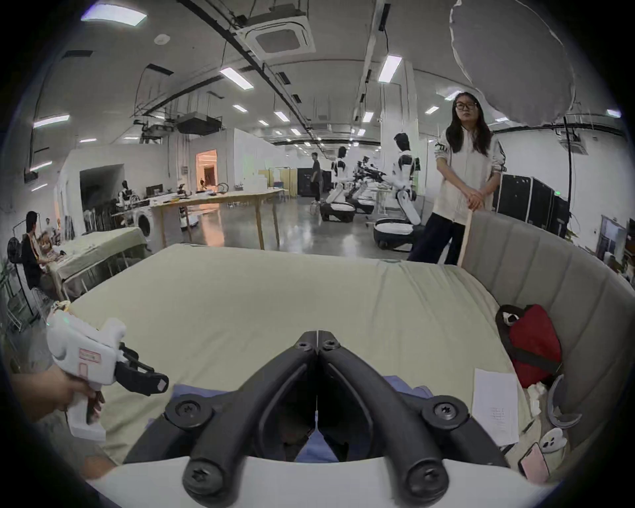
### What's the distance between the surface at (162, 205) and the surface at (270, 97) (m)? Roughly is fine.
~5.93 m

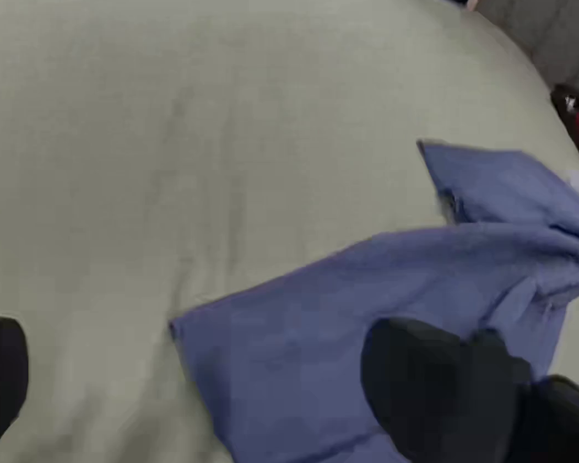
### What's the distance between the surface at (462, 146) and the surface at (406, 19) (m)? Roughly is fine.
~0.38 m

